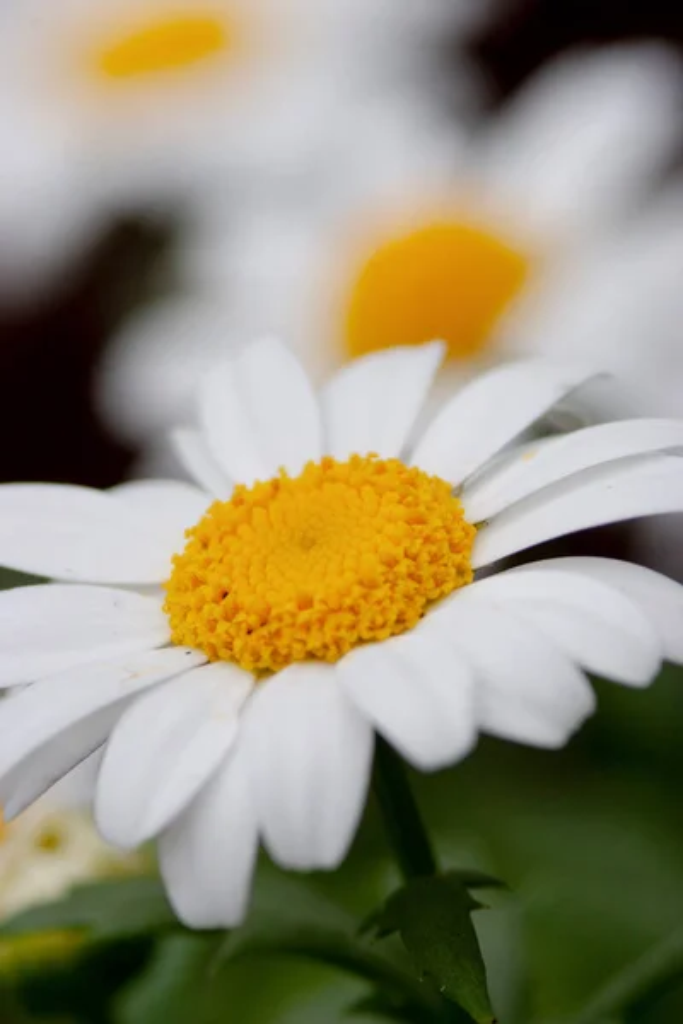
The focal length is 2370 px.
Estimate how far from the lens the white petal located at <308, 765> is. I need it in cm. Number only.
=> 10.9
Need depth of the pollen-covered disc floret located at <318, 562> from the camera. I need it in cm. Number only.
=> 12.6
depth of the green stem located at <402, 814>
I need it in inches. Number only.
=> 4.9
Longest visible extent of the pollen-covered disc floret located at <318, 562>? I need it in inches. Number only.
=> 0.6
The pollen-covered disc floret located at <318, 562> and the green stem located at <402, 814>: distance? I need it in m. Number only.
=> 0.014
